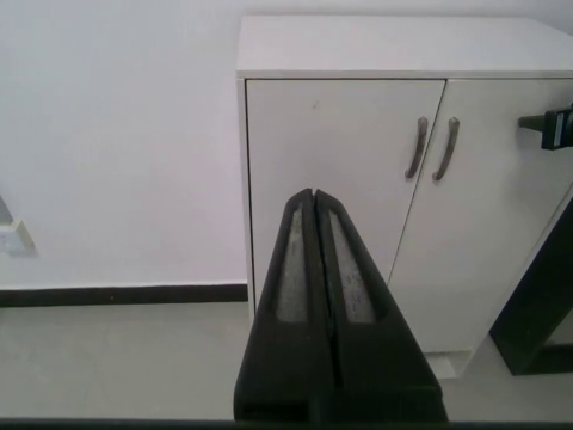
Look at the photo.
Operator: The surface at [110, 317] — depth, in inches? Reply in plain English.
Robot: From the lens, the surface at [110, 317] is about 43.5 inches away.
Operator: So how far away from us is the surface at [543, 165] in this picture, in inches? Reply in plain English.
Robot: By my estimate, the surface at [543, 165] is 23.1 inches from the camera.
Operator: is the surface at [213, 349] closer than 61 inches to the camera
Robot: Yes.
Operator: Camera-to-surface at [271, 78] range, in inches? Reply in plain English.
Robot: From the viewpoint of this photo, the surface at [271, 78] is 18.0 inches away.
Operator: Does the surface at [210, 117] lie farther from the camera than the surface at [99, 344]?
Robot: No.
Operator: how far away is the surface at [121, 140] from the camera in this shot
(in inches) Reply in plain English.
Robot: Measured from the camera, the surface at [121, 140] is 32.1 inches away.
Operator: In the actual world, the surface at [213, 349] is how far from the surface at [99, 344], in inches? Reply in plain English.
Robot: Straight-line distance, the surface at [213, 349] to the surface at [99, 344]: 12.1 inches.
